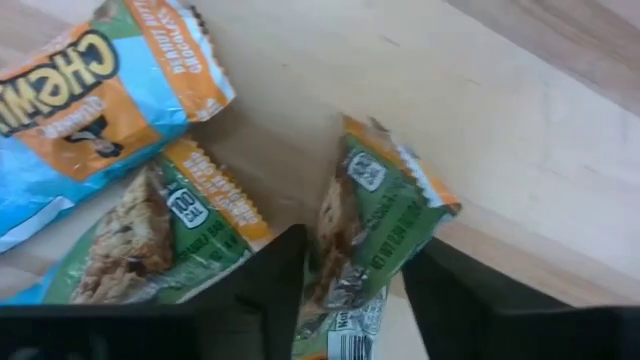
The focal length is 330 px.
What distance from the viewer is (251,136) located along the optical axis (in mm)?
90

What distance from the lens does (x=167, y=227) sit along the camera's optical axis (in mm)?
91

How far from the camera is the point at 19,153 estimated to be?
77mm

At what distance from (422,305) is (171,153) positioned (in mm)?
79

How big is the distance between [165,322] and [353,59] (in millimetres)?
74

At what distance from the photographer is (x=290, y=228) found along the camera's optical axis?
9.9 cm

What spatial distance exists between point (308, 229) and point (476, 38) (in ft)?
0.23

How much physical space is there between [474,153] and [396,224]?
0.135 ft

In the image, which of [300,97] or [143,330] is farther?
[300,97]

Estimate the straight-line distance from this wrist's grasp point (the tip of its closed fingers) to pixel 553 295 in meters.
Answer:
0.08

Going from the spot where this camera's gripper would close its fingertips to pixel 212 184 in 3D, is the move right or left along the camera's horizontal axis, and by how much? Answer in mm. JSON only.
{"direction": "left", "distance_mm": 41}

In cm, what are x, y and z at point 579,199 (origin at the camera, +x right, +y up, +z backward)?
(8.3, -0.6, -10.4)

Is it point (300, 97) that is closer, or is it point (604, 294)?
point (300, 97)

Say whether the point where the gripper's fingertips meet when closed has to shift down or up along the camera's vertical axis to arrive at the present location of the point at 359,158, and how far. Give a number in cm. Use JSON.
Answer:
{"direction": "up", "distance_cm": 2.4}

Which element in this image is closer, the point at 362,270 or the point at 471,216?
the point at 362,270

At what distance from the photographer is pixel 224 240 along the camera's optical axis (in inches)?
3.76

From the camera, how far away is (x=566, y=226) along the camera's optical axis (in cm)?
10.7

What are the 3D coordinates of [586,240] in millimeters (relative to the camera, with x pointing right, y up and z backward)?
(90, -20, -109)

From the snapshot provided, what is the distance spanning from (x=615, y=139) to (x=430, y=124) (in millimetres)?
59

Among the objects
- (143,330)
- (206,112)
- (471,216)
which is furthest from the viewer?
(471,216)

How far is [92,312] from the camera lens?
35 mm

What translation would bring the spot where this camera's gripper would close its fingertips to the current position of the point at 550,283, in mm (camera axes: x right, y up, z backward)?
(71, -18, -5)

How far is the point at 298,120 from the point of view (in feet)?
0.29

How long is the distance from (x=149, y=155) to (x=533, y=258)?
0.13 metres

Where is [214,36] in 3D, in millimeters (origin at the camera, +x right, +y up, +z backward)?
(-27, 37, -81)

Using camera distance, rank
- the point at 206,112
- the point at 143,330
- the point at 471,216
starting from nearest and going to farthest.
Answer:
the point at 143,330 → the point at 206,112 → the point at 471,216

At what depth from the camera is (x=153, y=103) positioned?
0.243 ft
